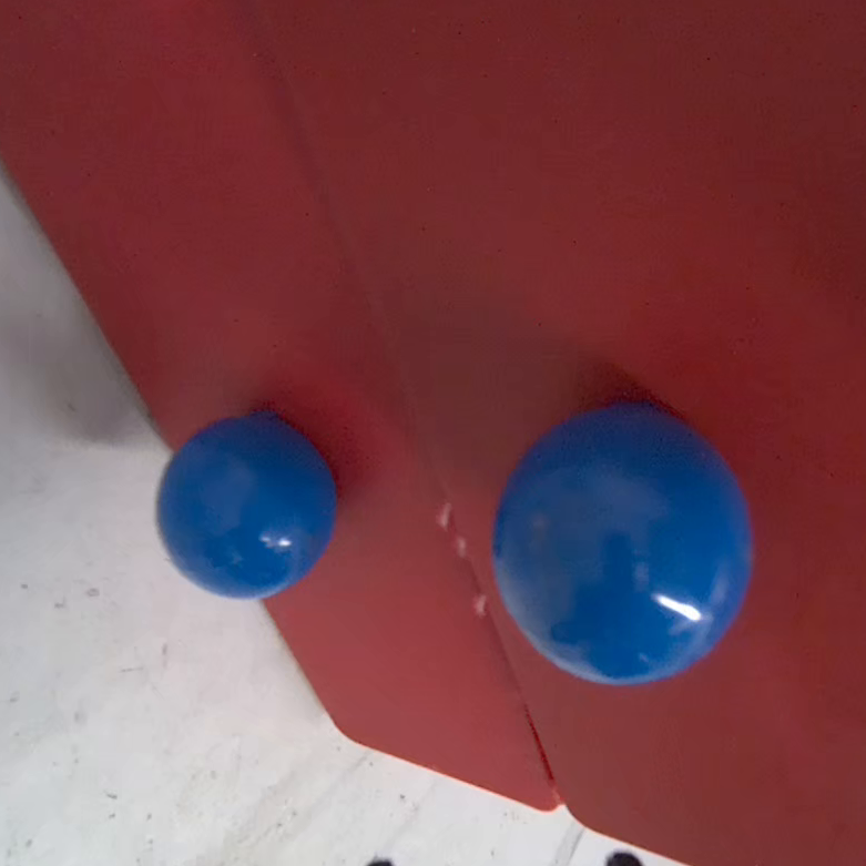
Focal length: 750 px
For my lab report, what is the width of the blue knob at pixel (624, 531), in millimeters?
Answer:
29 mm.
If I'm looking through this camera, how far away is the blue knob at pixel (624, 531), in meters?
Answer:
0.081 m.
